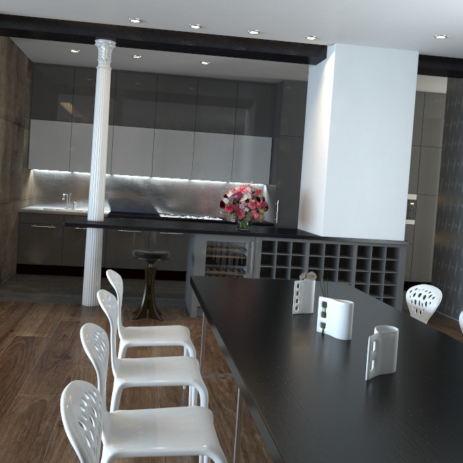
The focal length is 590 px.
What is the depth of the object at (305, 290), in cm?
332.5
